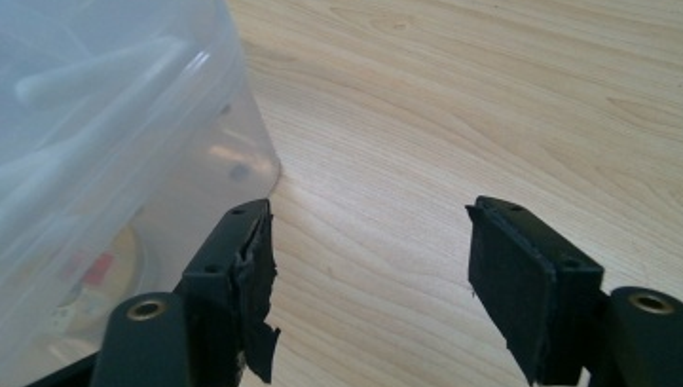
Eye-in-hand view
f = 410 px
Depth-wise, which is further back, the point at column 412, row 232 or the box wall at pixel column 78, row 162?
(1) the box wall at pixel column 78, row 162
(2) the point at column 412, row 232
2
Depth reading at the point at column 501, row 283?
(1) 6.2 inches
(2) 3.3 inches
2
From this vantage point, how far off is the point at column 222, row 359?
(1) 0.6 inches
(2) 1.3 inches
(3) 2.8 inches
3
